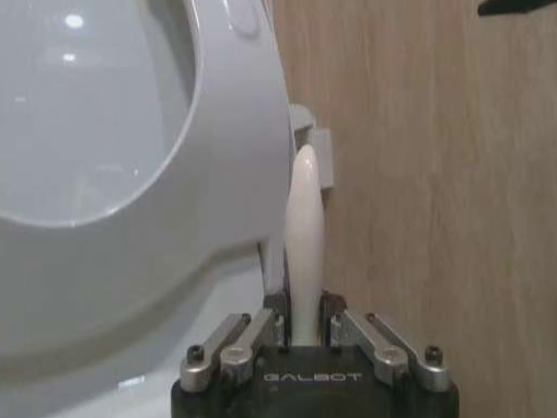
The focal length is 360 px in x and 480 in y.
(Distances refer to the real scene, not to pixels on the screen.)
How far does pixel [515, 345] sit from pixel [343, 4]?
about 51.2 cm
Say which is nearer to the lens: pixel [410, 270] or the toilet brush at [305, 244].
the toilet brush at [305, 244]
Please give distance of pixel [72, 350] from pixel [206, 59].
about 18.8 cm
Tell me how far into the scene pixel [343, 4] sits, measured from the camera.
about 66.0 cm
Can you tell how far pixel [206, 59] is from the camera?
about 29.0 cm
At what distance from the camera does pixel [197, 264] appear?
about 27.6 cm
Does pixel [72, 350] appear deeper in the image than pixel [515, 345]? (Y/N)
N
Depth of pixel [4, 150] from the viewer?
about 27.0 cm
